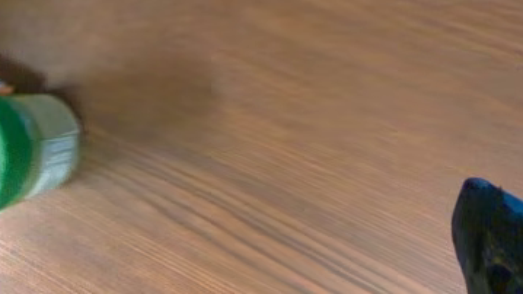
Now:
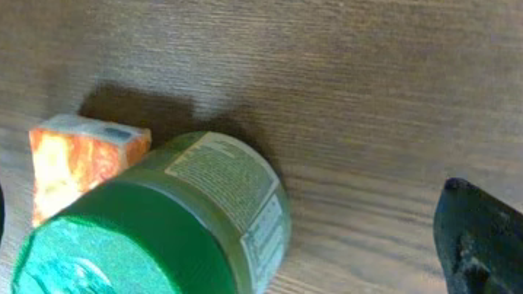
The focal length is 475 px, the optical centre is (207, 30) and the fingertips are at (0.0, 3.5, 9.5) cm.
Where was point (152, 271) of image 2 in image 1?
out of view
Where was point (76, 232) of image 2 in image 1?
out of view
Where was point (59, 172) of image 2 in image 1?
out of view
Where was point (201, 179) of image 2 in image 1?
[33, 108]
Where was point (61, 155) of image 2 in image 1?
out of view
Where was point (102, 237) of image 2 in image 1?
out of view
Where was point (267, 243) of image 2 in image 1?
[58, 154]
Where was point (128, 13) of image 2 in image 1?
[23, 14]
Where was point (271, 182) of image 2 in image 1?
[73, 129]
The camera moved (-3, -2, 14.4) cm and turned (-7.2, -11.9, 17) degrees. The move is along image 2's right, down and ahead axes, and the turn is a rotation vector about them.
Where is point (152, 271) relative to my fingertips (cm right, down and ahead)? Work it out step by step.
Match in image 1: out of view, so can't triangulate
Estimated depth ≈ 11.9 cm
Right of the camera = (x - centre x) * depth / focal length = (152 - 207) * 11.9 / 475 = -1.4 cm
Down from the camera = (y - centre y) * depth / focal length = (271 - 30) * 11.9 / 475 = 6.0 cm
From the fingertips = (right, down, depth) - fingertips = (-1.4, 6.0, 11.9) - (0.0, 3.5, 9.5) = (-1.4, 2.5, 2.4) cm
Is that point where the fingertips would close? no
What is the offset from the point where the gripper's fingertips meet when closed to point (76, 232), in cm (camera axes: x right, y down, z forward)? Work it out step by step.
Match in image 1: out of view, so can't triangulate
Estimated depth ≈ 12.9 cm
Right of the camera = (x - centre x) * depth / focal length = (76 - 207) * 12.9 / 475 = -3.6 cm
Down from the camera = (y - centre y) * depth / focal length = (232 - 30) * 12.9 / 475 = 5.5 cm
From the fingertips = (right, down, depth) - fingertips = (-3.6, 5.5, 12.9) - (0.0, 3.5, 9.5) = (-3.6, 2.0, 3.4) cm
Is that point where the fingertips would close? no
